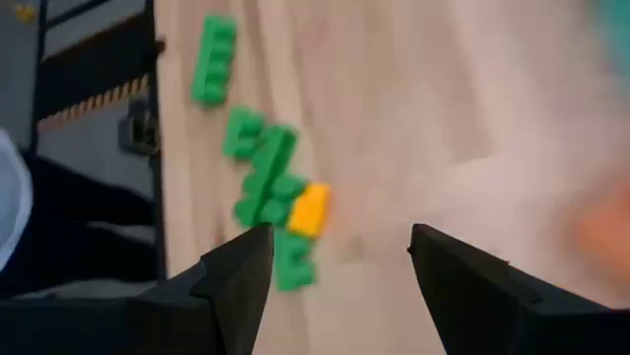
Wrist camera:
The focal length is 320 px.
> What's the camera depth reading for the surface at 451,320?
8.1 centimetres
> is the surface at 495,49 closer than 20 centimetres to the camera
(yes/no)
no
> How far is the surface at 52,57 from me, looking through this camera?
193.6 centimetres
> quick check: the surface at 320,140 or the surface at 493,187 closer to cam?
the surface at 493,187
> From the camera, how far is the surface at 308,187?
35.1 centimetres
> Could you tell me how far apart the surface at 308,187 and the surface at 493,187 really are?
19.0 centimetres
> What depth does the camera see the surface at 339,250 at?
35.6 centimetres
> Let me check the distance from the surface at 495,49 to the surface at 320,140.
21.7 centimetres
